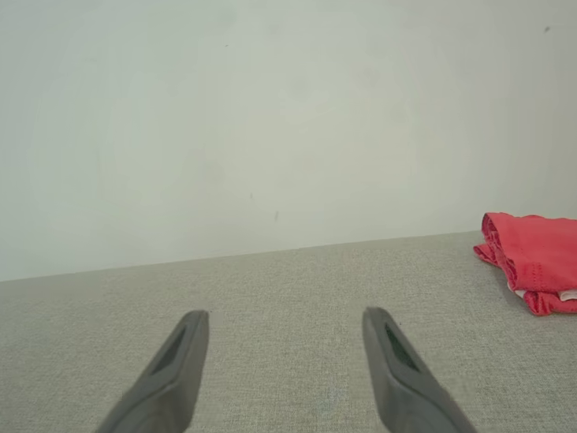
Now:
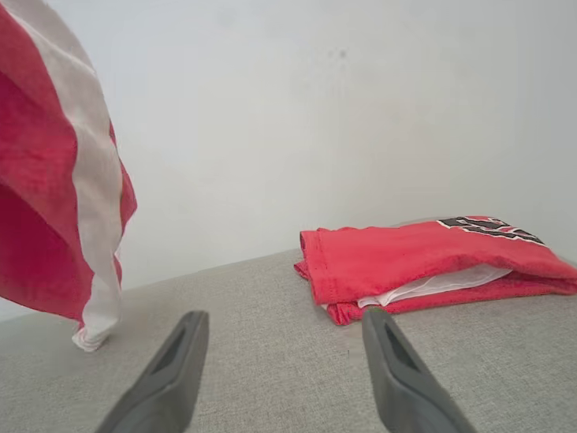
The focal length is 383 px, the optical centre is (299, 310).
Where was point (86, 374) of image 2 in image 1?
[273, 317]
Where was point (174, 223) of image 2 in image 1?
[336, 193]
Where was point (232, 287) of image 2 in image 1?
[405, 260]
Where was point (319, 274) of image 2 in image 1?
[518, 257]
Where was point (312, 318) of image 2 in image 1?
[502, 303]
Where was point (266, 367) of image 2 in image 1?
[456, 342]
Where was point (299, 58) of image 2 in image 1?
[501, 32]
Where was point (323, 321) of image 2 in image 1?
[515, 308]
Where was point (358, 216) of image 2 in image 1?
[528, 208]
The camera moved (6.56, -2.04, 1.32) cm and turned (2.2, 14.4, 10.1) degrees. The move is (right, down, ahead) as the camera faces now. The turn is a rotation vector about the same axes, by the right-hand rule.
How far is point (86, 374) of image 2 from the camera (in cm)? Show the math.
In image 1: (273, 317)
Lens distortion: small
Corrected for the turn = (273, 317) rotated by (-2.2, -14.4, -10.1) degrees = (176, 346)
Disparity in x = 176 − 86 = 90 px
Pixels from centre = 176 − 299 = -123 px
Depth = (focal length × move right − pixels from centre × move ahead) ÷ disparity = (383 × 6.56 − (-123) × 1.32) ÷ 90 = (2512.48 − (-162.36)) ÷ 90 = 2674.84 ÷ 90 = 29.7 cm
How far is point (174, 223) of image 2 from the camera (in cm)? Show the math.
In image 1: (336, 193)
Lens distortion: small
Corrected for the turn = (336, 193) rotated by (-2.2, -14.4, -10.1) degrees = (220, 211)
Disparity in x = 220 − 174 = 46 px
Pixels from centre = 220 − 299 = -79 px
Depth = (focal length × move right − pixels from centre × move ahead) ÷ disparity = (383 × 6.56 − (-79) × 1.32) ÷ 46 = (2512.48 − (-104.28)) ÷ 46 = 2616.76 ÷ 46 = 56.9 cm
